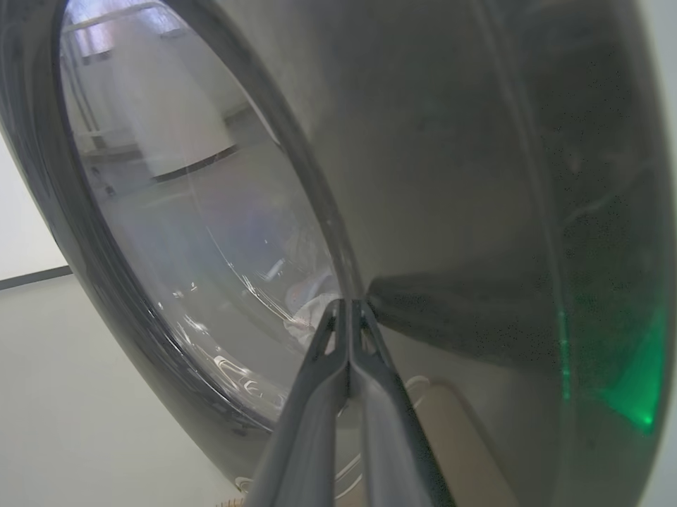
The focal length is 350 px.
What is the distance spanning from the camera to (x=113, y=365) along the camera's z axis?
0.844 meters

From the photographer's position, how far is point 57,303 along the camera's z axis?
1.103 meters

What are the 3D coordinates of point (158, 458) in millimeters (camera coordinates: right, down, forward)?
(-316, 362, 594)

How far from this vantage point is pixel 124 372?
0.805 m

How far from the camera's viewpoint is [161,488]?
0.539 meters

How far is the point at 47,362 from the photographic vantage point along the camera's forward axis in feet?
2.899

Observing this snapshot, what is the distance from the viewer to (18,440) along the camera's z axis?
0.665 m

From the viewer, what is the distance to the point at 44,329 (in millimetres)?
998

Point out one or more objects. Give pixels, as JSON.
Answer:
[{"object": "door", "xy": [450, 175]}]

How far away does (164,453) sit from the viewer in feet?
1.974
